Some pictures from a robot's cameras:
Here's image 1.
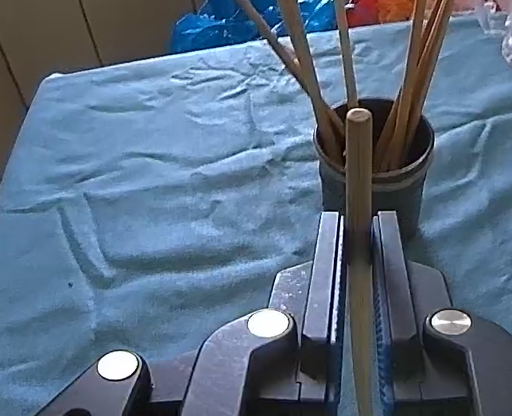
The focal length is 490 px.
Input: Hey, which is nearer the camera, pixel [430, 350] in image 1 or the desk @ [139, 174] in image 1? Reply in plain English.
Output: Pixel [430, 350] in image 1 is closest.
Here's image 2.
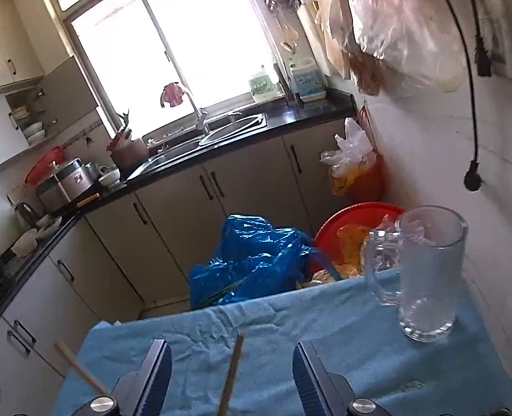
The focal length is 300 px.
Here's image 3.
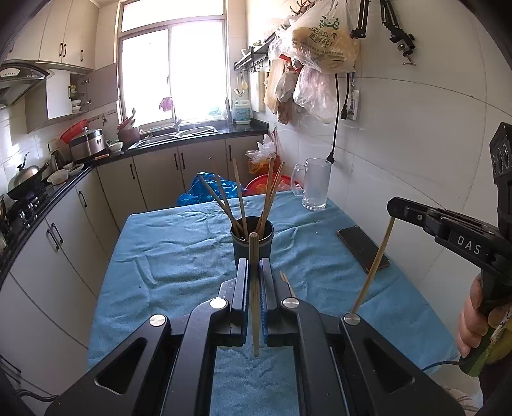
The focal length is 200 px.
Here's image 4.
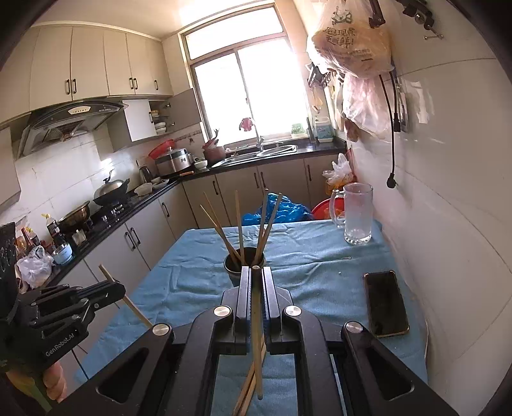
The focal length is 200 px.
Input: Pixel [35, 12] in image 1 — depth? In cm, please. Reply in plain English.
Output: Approximately 141.3 cm.
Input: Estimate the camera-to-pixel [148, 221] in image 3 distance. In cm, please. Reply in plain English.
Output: Its depth is about 56.7 cm.
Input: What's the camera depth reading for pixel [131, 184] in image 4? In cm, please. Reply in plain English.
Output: I'd estimate 169.5 cm.
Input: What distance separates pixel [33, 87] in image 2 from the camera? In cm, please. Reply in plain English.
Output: 154.3 cm.
